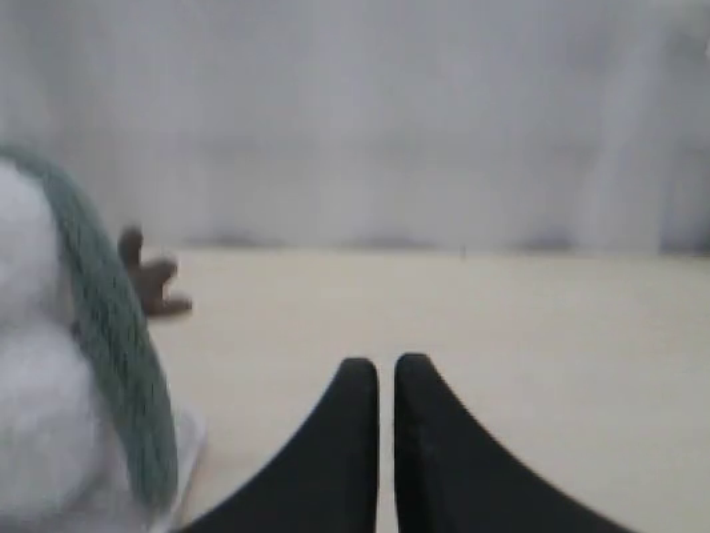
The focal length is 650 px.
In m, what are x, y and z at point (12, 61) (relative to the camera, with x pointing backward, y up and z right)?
(-0.666, 0.206, -0.344)

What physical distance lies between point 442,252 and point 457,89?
0.183m

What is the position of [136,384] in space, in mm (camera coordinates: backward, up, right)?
(-352, -62, -116)

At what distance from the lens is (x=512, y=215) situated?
74.7 centimetres

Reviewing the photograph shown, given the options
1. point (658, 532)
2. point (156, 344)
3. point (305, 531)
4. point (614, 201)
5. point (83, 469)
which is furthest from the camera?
point (614, 201)

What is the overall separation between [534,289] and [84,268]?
468 millimetres

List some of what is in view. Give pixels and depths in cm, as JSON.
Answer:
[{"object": "scarf", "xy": [117, 343], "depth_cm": 35.4}]

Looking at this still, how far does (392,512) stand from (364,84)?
44.0 cm

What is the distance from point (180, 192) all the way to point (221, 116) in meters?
0.101

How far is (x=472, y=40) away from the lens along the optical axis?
26.12 inches

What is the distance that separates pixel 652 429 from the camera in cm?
48.3

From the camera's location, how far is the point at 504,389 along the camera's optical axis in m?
0.523

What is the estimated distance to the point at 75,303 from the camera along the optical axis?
13.69 inches

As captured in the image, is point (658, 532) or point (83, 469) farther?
point (658, 532)

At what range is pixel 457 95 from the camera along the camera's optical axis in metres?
0.689

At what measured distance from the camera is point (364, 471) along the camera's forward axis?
0.078 meters

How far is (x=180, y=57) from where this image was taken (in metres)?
0.670

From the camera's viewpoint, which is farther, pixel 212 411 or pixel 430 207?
pixel 430 207
